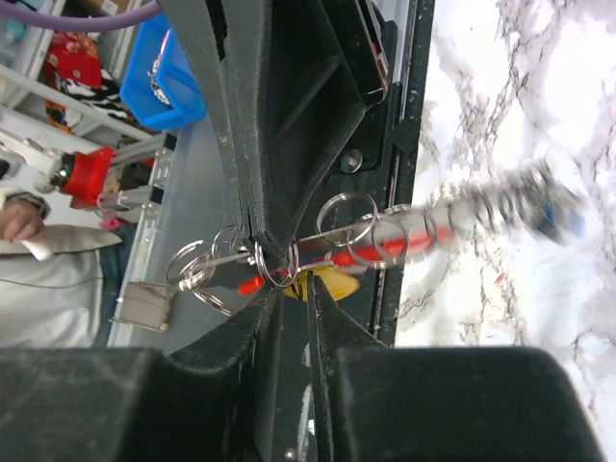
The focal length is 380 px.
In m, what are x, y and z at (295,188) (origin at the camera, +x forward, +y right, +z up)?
(0.128, -0.005, 0.015)

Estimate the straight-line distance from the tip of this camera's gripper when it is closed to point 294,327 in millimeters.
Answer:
317

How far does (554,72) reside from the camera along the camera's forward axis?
33.6 cm

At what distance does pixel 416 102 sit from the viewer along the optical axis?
0.44 m

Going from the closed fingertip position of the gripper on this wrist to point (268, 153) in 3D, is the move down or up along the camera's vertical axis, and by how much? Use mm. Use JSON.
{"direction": "up", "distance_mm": 44}

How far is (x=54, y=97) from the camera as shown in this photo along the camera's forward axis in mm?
1707

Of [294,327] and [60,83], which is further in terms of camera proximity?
[60,83]

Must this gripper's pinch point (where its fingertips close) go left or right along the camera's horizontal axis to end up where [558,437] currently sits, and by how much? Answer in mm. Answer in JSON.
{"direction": "right", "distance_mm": 25}

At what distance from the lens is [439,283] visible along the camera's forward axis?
1.167 feet

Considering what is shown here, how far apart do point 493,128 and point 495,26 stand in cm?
11.7

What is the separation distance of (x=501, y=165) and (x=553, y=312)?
0.447 ft

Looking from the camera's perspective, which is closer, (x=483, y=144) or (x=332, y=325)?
(x=332, y=325)

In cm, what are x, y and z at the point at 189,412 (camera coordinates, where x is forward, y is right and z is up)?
(4.7, -1.5, -2.3)

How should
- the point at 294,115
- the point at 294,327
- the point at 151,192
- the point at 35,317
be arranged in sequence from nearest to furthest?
the point at 294,115, the point at 294,327, the point at 151,192, the point at 35,317

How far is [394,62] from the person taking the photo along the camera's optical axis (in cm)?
46.1

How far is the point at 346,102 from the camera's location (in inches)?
6.07

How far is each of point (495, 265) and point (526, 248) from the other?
0.094ft

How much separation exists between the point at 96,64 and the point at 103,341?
1366mm

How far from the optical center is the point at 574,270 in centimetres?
28.9

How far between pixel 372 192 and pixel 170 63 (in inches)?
18.02

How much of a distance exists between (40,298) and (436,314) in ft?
3.18

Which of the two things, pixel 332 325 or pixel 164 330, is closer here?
pixel 332 325

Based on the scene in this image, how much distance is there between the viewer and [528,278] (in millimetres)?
308

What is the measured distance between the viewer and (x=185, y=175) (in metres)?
0.72

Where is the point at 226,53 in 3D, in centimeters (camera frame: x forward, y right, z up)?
(11.8, -2.6, 5.7)

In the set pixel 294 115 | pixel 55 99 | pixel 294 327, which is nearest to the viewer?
pixel 294 115

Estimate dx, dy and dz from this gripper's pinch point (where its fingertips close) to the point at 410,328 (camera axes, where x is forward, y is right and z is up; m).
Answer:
(0.213, 0.102, -0.072)
